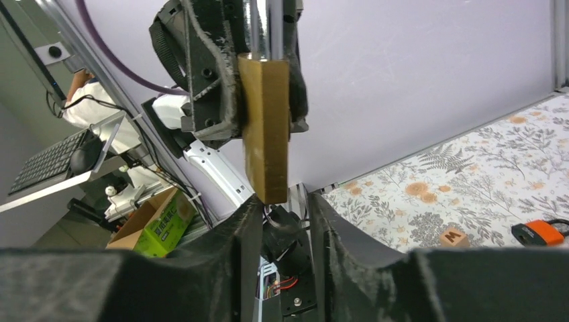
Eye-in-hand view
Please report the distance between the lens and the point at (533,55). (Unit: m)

Around 0.714 metres

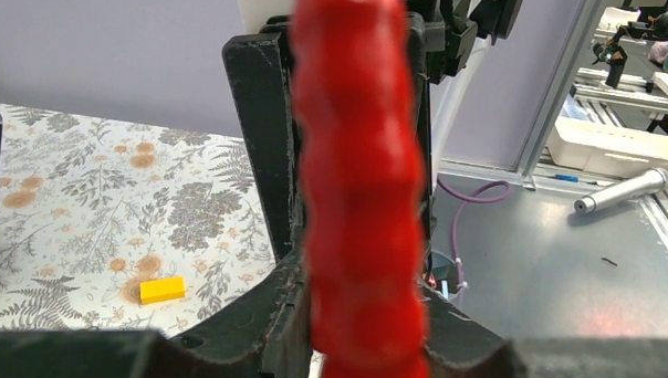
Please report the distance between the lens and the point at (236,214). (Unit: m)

Around 0.718 metres

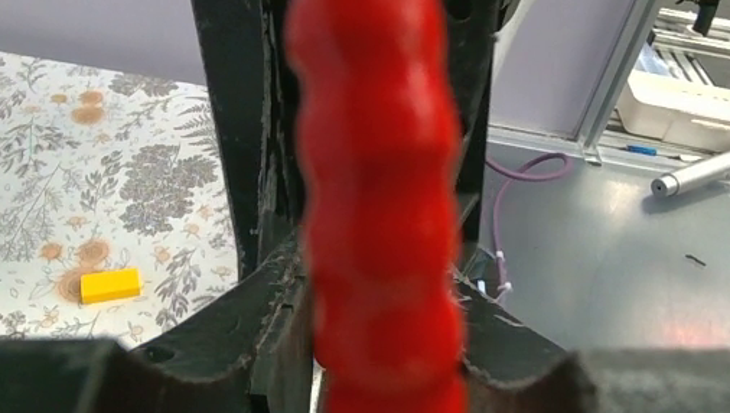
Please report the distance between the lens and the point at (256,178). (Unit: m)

Around 0.179 metres

